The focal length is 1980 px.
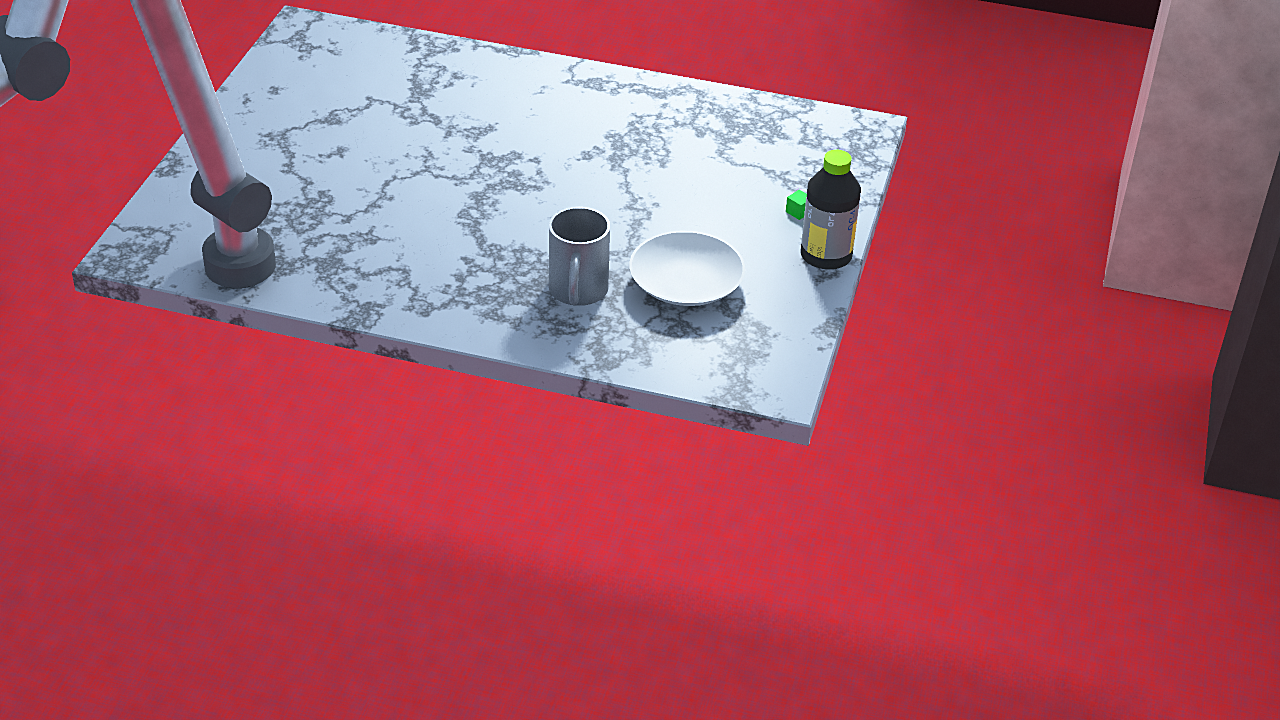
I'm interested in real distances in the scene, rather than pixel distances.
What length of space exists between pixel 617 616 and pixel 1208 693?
886 millimetres

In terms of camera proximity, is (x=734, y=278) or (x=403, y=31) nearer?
(x=734, y=278)

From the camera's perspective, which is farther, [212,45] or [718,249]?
[212,45]

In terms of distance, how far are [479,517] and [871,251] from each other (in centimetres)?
99.3

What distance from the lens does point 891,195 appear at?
384.8 centimetres

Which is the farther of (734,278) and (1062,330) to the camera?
(1062,330)

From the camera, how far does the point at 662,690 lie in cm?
291.0

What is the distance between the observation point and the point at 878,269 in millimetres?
3673

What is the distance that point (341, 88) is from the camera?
8.207ft

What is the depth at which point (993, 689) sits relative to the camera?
2.931 meters

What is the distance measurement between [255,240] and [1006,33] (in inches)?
98.85

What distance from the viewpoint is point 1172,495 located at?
3250mm

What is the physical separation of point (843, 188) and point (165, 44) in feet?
2.438

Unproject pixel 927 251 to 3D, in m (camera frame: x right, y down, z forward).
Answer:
(0.539, -0.204, 3.719)

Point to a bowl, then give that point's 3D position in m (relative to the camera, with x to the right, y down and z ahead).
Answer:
(687, 267), at (0.054, -0.105, 2.246)

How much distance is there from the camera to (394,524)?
3.144 meters

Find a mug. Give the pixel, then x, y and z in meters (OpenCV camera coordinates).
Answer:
(579, 255), at (-0.065, -0.113, 2.143)

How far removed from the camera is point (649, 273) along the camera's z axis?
2.231 metres

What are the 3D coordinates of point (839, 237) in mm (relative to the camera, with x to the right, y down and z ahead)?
(224, -138, 2229)
